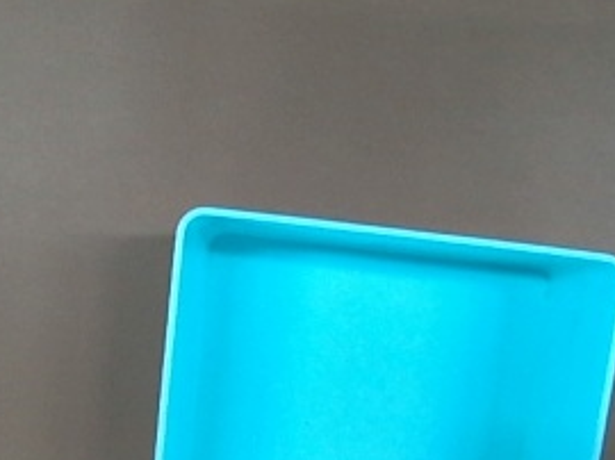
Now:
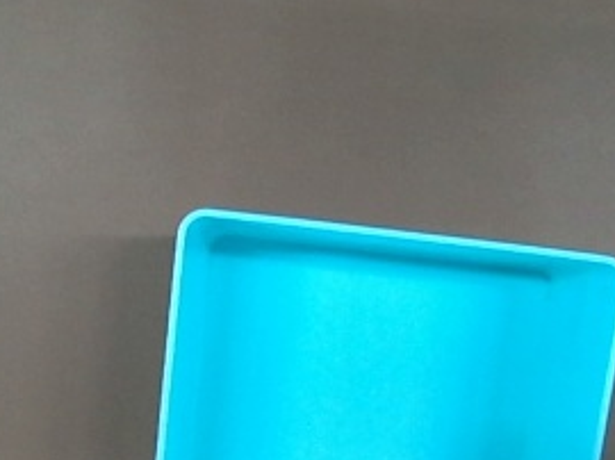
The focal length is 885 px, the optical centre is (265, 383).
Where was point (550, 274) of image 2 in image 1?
[549, 272]
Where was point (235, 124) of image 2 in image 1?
[235, 122]
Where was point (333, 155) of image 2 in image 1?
[333, 154]
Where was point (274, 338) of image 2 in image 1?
[274, 336]
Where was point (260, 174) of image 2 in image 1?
[260, 172]
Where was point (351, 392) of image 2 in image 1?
[351, 391]
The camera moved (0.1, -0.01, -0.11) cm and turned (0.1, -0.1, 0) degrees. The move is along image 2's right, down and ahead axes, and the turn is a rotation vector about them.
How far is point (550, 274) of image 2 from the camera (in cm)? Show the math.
In image 1: (549, 272)
Lens distortion: small
Without the rotation = (549, 272) rotated by (-0.1, 0.1, 0) degrees = (551, 274)
Shift in x = 551 - 550 = 1 px, too small to triangulate
Depth ~ 55.9 cm
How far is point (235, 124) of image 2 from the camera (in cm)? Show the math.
In image 1: (235, 122)
Lens distortion: small
Without the rotation = (235, 122) rotated by (-0.1, 0.1, 0) degrees = (237, 124)
Shift in x = 237 - 235 = 2 px, too small to triangulate
Depth ~ 56.1 cm
